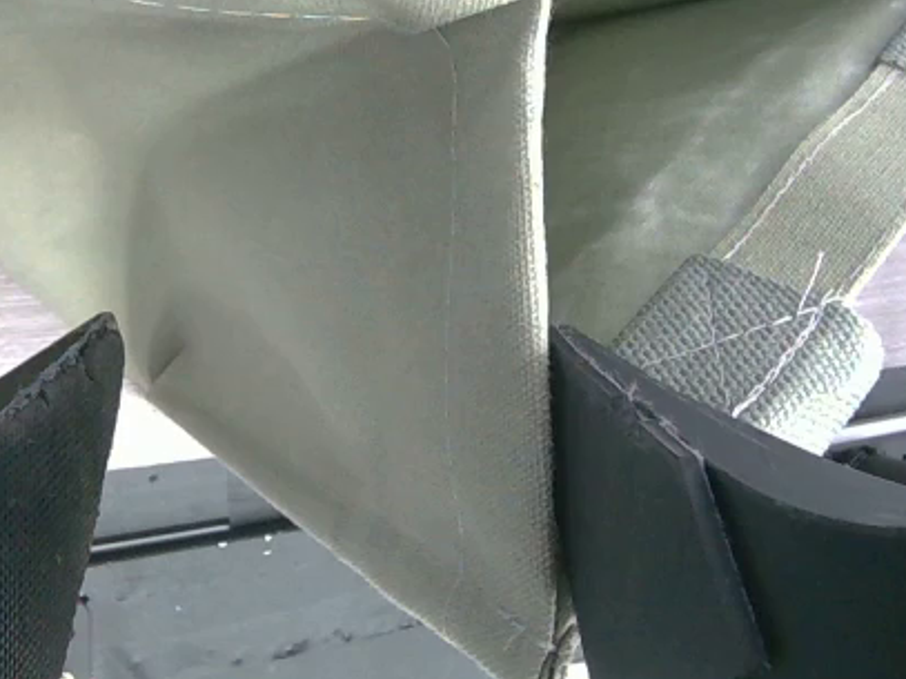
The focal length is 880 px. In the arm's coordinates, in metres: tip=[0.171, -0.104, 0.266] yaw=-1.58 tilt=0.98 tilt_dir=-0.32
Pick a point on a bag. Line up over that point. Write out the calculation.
Bag: pixel (323, 176)
Going straight down, the gripper lands at: (278, 332)
Gap right in the picture ≈ 0.002 m
Gap up in the picture ≈ 0.029 m
Picture right, in the arm's axes = (cos(yaw), sin(yaw)) = (cos(-1.58), sin(-1.58)) = (-0.009, -1.000)
Picture up, in the arm's axes = (-sin(yaw), cos(yaw)) = (1.000, -0.009)
Move = gap right * picture right + gap up * picture up = 0.002 * (-0.009, -1.000) + 0.029 * (1.000, -0.009) = (0.029, -0.002) m
New position = tip + move = (0.171, -0.104) + (0.029, -0.002) = (0.200, -0.106) m
Length of the move = sqrt(0.029^2 + (-0.002)^2) = 0.029 m
Lined up to begin with (within 0.02 m)? 0.029 >= 0.02, so no
